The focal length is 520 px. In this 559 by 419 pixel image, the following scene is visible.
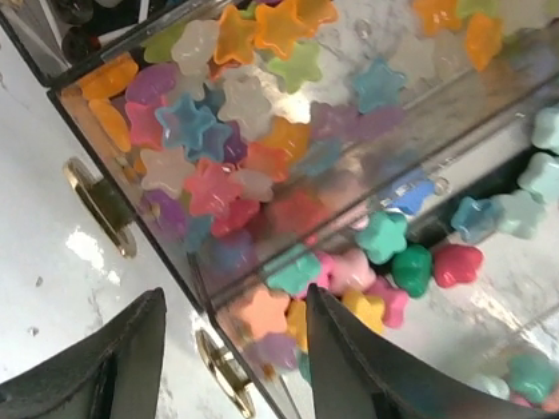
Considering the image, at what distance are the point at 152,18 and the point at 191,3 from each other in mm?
15

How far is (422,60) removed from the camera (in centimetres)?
21.9

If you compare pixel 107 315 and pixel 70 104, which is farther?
pixel 107 315

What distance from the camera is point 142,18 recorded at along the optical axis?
0.184 meters

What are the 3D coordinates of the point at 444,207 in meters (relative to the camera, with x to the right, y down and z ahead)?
(0.076, -0.001, 0.248)

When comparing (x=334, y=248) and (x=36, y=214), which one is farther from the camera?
(x=334, y=248)

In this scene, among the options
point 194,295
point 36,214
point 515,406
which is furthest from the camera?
point 36,214

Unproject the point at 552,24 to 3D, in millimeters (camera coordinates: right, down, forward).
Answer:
(111, -75, 224)

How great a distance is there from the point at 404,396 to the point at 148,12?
6.42 inches

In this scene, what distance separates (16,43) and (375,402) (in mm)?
153

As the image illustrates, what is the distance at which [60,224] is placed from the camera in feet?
0.679

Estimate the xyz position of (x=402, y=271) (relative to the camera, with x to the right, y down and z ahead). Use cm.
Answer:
(5.3, 2.7, 23.2)

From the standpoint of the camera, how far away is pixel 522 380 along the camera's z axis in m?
0.258

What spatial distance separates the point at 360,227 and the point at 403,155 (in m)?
0.034

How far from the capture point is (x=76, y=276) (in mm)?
213

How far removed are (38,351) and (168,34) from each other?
0.143 m

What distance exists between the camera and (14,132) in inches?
7.67

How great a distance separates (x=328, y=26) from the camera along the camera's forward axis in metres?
0.213

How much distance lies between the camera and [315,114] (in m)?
0.216

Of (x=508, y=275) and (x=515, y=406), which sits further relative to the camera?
(x=508, y=275)

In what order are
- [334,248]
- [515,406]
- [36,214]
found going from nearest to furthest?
[515,406] → [36,214] → [334,248]

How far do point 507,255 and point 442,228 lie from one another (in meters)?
0.043

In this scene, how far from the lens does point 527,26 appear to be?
22.2 centimetres
